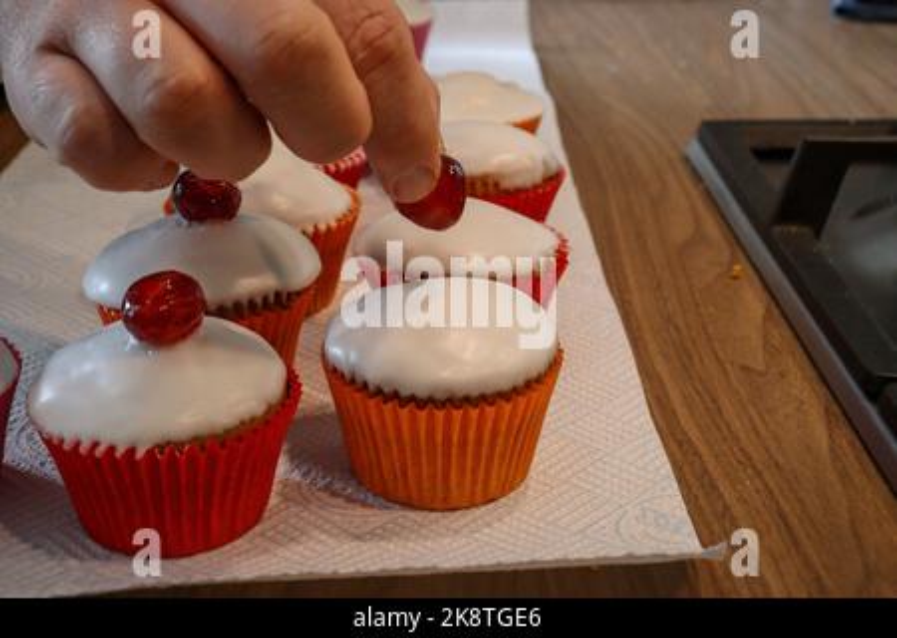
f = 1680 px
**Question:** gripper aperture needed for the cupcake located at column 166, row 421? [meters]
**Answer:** 0.068 m

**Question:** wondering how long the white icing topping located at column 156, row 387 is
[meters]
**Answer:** 0.068 m

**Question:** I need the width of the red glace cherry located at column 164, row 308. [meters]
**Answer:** 0.022 m

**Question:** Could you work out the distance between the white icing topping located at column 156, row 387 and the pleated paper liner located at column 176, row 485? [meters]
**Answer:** 0.027 m

